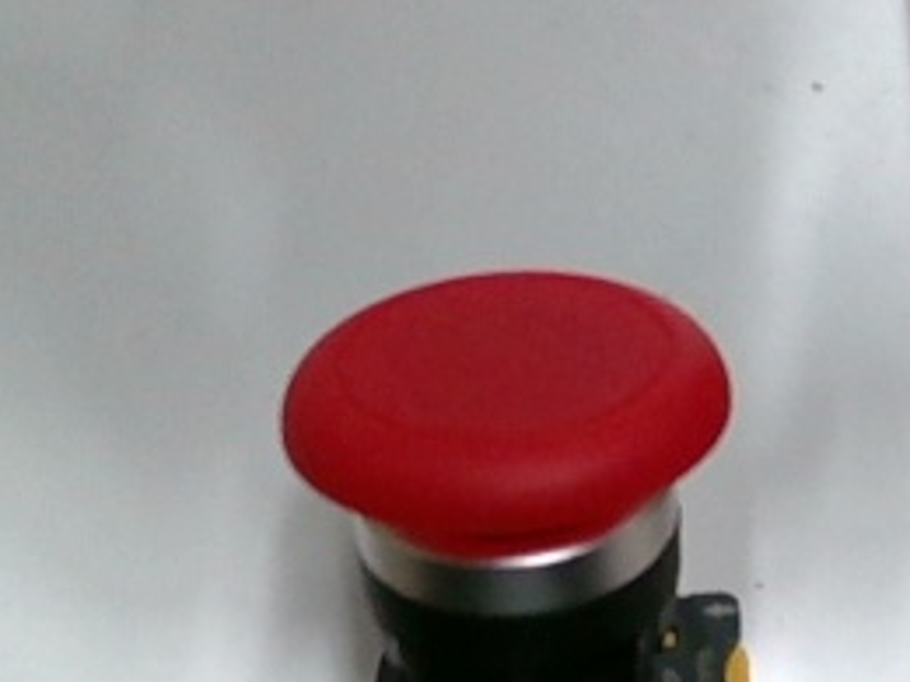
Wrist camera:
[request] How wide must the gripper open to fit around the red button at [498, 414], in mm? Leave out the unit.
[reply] 38
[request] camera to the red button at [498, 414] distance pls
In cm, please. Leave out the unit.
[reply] 11.4
